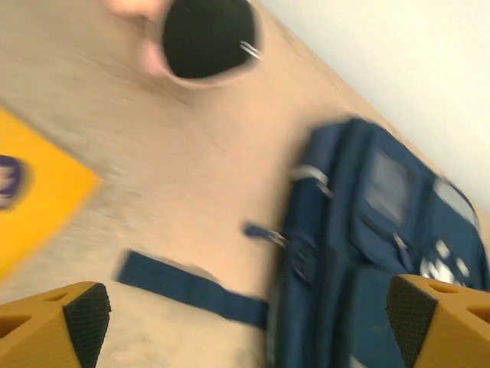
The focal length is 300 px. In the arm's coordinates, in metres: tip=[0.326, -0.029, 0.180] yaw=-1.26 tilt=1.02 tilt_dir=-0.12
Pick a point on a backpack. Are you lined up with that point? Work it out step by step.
Backpack: pixel (371, 215)
Spot straight below the gripper: (120, 309)
Offset right in the image ≈ 0.242 m
Offset up in the image ≈ 0.104 m
Image right, in the arm's axes = (cos(yaw), sin(yaw)) = (cos(-1.26), sin(-1.26)) = (0.306, -0.952)
Image up, in the arm's axes = (-sin(yaw), cos(yaw)) = (0.952, 0.306)
Move = offset right · image right + offset up · image up = 0.242 · (0.306, -0.952) + 0.104 · (0.952, 0.306) = (0.173, -0.199) m
Target = tip + move = (0.326, -0.029) + (0.173, -0.199) = (0.499, -0.228) m
Distance to move = √(0.173² + (-0.199)²) = 0.264 m
Lined up (within 0.02 m)? 0.264 ≥ 0.02, so no
